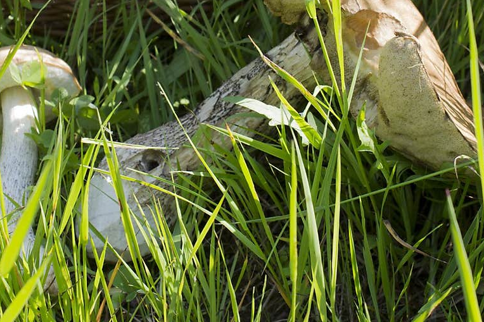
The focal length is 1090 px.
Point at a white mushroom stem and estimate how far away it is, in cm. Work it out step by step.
Pixel: (189, 144)
Edge pixels: (87, 246), (316, 37)
Size in the image = √((316 - 87)² + (246 - 37)²) = 310 px
True size ≈ 14.2 cm
Distance = focal length × true size / size in the image = 1090 × 14.2 / 310 = 49.9 cm
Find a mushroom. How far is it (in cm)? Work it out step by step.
Pixel: (370, 66)
Edge pixels: (92, 178), (412, 2)
Size in the image = √((412 - 92)² + (178 - 2)²) = 365 px
True size ≈ 15.2 cm
Distance = focal length × true size / size in the image = 1090 × 15.2 / 365 = 45.4 cm
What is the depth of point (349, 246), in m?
0.49
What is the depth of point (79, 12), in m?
0.58
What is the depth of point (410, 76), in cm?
41.7
